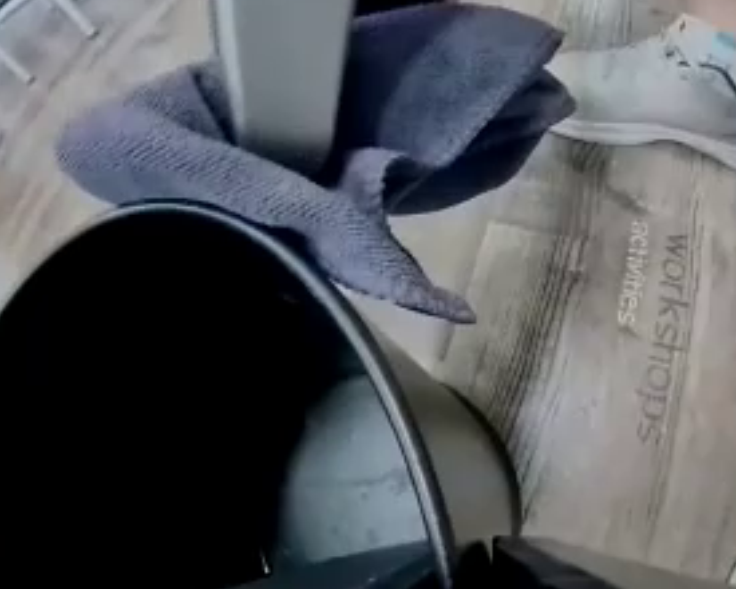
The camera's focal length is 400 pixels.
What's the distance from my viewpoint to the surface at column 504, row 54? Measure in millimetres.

Approximately 116 mm.

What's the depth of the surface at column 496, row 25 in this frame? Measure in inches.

Approximately 4.6 in.

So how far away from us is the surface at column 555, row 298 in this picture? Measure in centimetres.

Approximately 31.5 cm.

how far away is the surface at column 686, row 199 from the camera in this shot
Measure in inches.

Approximately 11.8 in.

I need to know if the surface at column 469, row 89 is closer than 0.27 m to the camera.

Yes.

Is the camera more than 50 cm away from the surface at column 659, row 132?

No.

